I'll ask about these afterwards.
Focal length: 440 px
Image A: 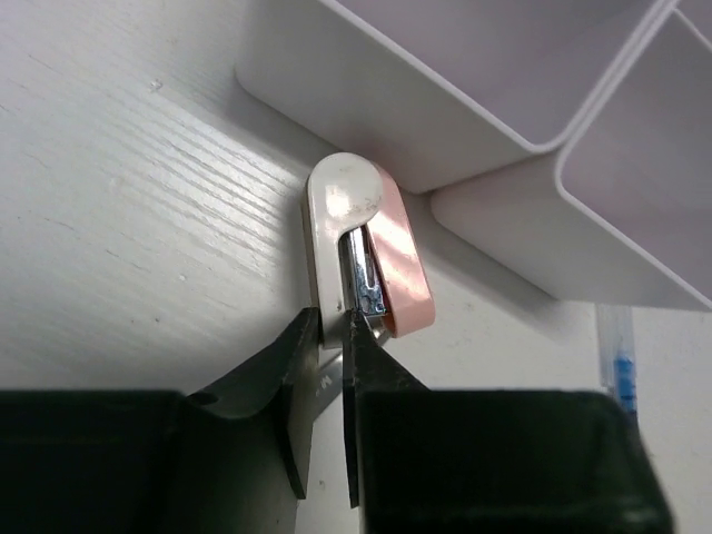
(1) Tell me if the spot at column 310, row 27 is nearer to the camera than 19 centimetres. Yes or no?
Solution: yes
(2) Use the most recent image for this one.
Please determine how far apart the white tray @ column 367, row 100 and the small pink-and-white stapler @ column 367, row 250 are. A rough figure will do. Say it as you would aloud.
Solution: five centimetres
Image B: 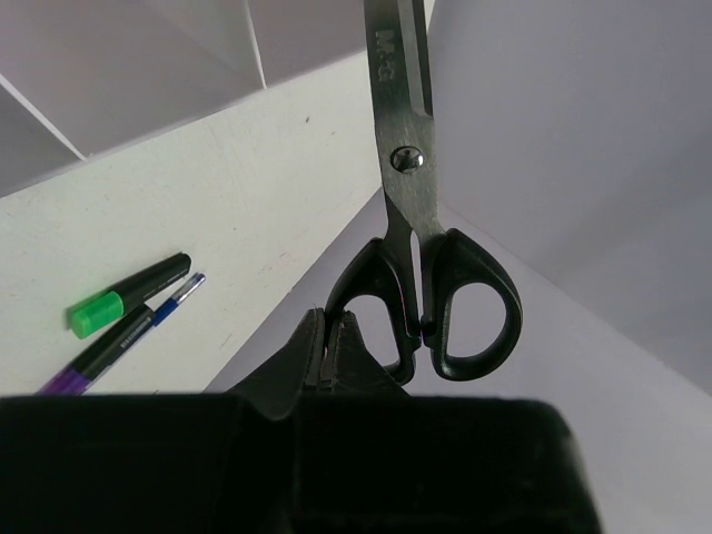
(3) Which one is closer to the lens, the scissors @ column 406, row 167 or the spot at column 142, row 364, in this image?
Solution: the scissors @ column 406, row 167
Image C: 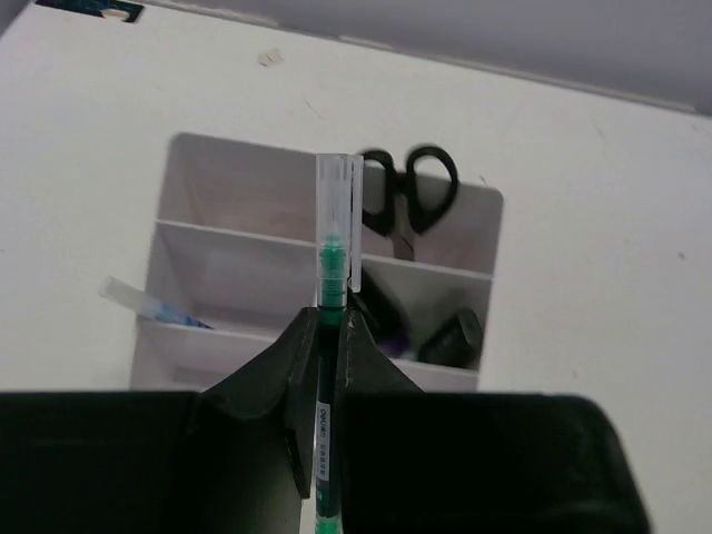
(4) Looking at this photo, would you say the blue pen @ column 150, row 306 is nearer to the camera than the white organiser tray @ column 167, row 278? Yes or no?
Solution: yes
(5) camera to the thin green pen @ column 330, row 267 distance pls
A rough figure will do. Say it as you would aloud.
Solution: thirteen centimetres
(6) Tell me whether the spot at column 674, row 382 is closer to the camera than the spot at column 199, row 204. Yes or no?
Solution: no
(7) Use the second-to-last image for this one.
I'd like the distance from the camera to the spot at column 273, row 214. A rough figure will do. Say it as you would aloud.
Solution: forty-nine centimetres
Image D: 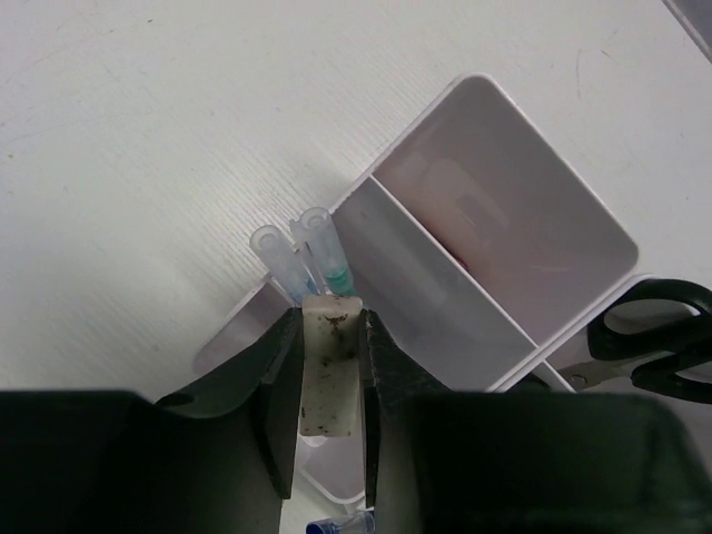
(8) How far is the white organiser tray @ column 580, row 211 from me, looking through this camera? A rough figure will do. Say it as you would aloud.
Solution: sixteen centimetres
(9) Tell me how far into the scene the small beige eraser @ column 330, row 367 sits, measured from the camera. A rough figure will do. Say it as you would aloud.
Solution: fifteen centimetres
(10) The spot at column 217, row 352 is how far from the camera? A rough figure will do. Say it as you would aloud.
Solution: twenty-four centimetres
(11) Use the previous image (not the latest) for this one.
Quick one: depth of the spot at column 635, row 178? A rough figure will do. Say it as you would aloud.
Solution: forty-six centimetres
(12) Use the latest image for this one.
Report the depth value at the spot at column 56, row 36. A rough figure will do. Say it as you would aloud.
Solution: twenty-four centimetres
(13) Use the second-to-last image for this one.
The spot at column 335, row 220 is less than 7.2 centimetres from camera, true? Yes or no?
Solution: no
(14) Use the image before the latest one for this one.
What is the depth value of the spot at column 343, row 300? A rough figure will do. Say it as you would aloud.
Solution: fourteen centimetres
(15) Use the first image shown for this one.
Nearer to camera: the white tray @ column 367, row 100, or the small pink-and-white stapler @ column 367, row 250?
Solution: the white tray
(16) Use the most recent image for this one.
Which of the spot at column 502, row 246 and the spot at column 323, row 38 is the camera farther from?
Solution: the spot at column 323, row 38
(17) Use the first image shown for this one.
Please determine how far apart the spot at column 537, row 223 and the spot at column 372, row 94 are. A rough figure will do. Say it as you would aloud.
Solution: seven centimetres
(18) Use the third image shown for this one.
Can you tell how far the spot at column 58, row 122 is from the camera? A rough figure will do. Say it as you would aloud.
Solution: forty centimetres
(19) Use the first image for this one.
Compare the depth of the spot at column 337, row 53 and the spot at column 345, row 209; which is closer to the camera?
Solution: the spot at column 337, row 53
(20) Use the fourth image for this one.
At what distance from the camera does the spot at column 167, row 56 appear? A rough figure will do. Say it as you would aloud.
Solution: twenty-five centimetres
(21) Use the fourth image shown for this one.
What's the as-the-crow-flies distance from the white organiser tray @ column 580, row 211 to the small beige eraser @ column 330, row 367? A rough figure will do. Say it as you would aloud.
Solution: eleven centimetres
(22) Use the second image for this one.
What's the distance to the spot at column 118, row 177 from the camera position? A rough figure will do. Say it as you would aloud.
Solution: twenty-seven centimetres
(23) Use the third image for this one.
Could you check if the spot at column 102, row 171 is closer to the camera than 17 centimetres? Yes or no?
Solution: no
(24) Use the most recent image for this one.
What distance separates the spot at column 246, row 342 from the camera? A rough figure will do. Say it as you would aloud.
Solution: twenty-five centimetres
